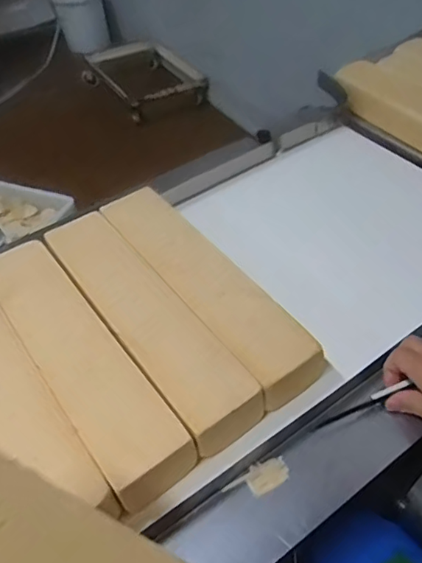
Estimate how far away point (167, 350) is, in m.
0.560
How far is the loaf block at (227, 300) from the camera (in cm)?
62.2
